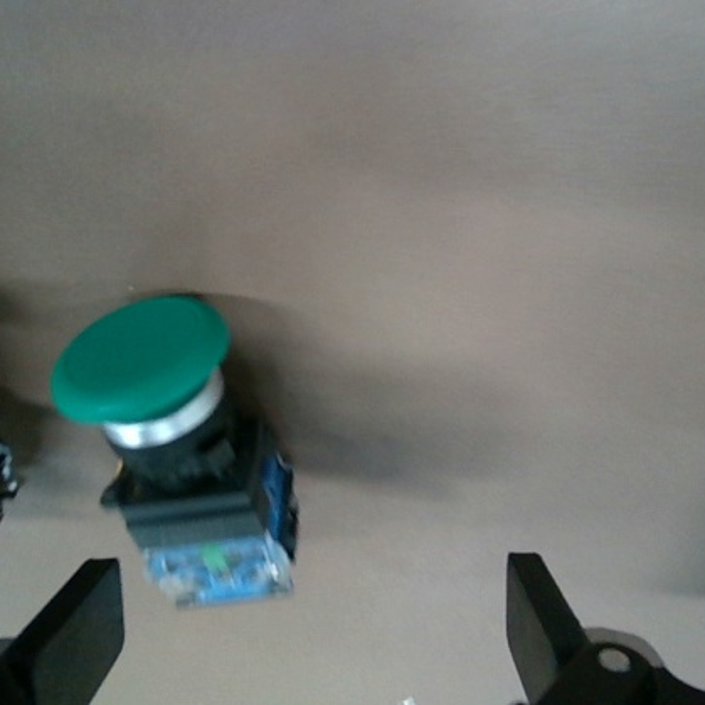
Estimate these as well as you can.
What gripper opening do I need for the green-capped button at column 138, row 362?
4 cm.

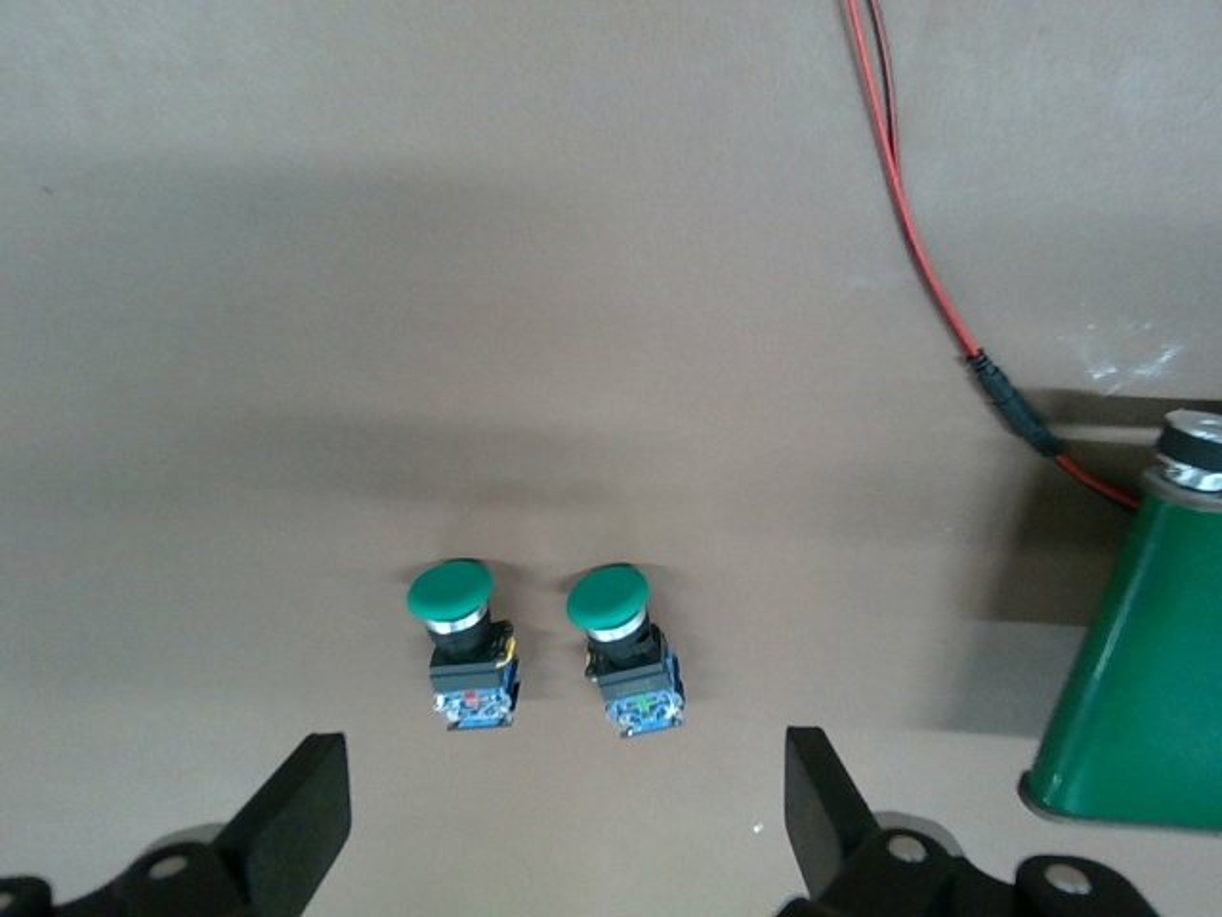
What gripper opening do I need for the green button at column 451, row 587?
4 cm.

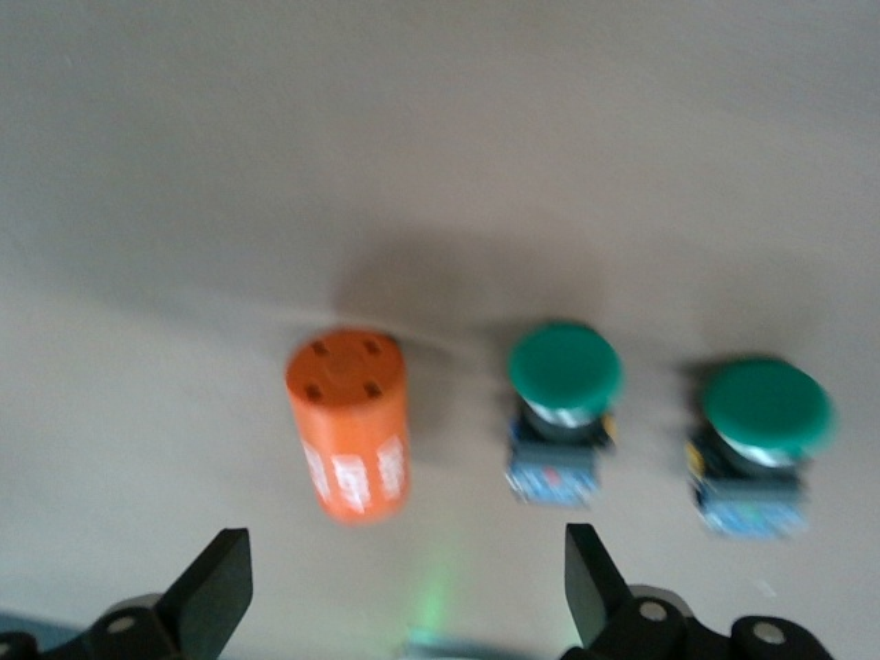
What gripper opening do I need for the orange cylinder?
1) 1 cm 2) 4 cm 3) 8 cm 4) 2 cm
2

